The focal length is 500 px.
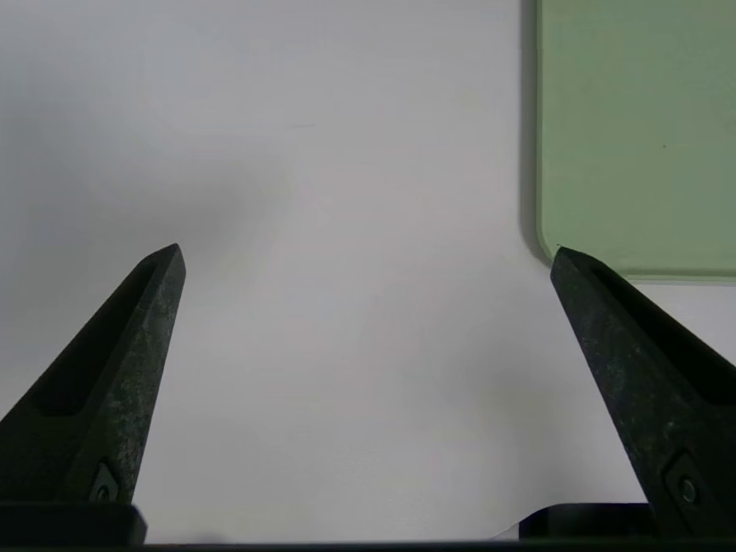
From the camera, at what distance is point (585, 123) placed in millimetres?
326

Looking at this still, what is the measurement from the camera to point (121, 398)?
0.263ft

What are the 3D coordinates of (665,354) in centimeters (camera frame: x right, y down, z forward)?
(5.5, 1.5, 9.5)

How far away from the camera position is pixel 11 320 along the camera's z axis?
0.929 ft

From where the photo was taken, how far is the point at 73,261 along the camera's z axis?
0.289m

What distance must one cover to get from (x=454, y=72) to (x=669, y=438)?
0.283 metres

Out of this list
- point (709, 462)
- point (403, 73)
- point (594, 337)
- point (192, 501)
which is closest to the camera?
point (709, 462)

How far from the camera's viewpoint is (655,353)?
3.59 inches

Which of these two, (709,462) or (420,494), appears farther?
(420,494)

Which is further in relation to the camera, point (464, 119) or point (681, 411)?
point (464, 119)

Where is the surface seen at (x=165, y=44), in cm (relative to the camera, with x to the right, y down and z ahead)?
(-12.7, -14.5, 30.1)

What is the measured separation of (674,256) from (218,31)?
32.4 centimetres

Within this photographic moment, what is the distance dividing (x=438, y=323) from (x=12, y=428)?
0.862 ft

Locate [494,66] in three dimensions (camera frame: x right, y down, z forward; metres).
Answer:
(0.080, -0.135, 0.323)

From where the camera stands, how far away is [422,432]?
1.011 feet

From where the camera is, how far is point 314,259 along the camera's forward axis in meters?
0.305

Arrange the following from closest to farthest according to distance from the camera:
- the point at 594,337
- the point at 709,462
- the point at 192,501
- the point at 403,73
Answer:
the point at 709,462
the point at 594,337
the point at 192,501
the point at 403,73

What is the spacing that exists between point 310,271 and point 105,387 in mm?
230

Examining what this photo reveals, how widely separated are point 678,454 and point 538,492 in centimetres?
26.0

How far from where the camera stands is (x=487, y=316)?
31.6 centimetres

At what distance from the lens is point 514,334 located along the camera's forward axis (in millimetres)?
317

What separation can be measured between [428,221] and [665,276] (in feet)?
0.508
